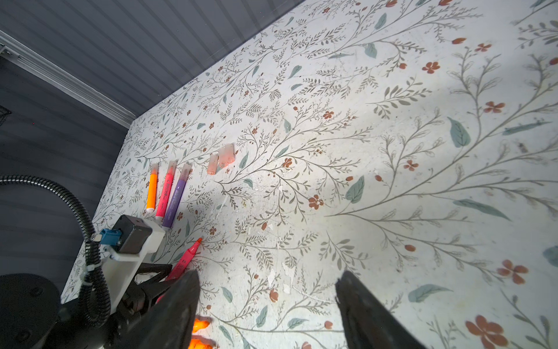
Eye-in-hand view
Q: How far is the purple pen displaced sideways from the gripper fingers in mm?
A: Left 184 mm
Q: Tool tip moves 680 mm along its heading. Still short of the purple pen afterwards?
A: No
